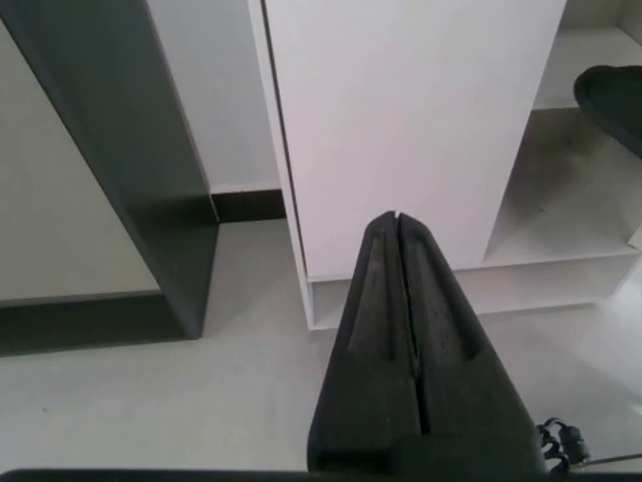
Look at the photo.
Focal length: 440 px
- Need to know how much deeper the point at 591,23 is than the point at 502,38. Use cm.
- 24 cm.
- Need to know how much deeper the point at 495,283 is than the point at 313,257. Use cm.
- 12 cm.
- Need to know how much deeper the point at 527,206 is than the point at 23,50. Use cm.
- 30 cm.
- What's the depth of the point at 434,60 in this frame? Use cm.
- 38 cm.
